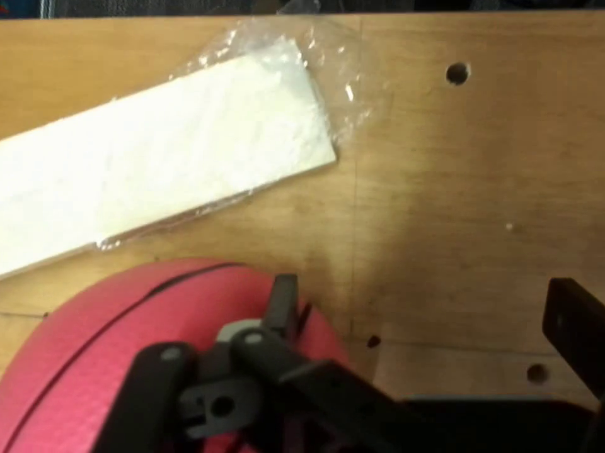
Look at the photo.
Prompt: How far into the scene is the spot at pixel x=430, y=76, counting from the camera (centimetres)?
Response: 18.9 cm

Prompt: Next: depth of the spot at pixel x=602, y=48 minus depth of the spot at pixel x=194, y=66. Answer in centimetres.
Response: -3.6 cm

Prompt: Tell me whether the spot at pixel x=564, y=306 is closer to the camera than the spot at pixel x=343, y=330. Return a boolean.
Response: true

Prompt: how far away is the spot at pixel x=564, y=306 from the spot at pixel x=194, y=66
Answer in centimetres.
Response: 17.7 cm

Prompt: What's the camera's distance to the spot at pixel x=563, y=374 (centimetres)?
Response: 18.5 cm

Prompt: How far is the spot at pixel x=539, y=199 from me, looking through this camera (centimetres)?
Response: 18.3 cm

